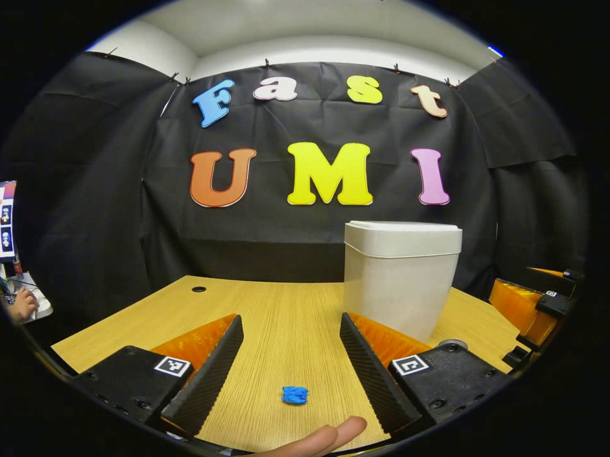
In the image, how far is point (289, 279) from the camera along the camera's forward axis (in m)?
0.77

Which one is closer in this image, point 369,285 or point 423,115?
point 369,285

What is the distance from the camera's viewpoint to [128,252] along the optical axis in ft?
2.02

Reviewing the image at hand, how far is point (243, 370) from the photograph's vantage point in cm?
25.3

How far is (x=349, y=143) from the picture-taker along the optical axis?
765mm

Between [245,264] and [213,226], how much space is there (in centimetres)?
22.0

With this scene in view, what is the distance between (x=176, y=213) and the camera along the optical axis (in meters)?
0.75

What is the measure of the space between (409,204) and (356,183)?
24.2 cm

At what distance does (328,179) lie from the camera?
2.522 ft

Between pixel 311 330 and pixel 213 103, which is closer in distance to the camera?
pixel 311 330

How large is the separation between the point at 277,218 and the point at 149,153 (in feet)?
2.45

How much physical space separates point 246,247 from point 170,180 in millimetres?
497

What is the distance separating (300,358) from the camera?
30.3 cm

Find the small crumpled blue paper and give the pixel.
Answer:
[295,395]

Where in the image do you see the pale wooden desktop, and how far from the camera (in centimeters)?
(285,317), 47.7 centimeters

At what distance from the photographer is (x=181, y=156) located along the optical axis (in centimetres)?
76.2

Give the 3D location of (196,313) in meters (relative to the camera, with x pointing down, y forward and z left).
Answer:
(0.257, 0.445, 0.291)

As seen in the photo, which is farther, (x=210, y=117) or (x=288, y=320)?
(x=210, y=117)

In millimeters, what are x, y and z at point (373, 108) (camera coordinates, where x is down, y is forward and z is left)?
(-639, 764, -326)
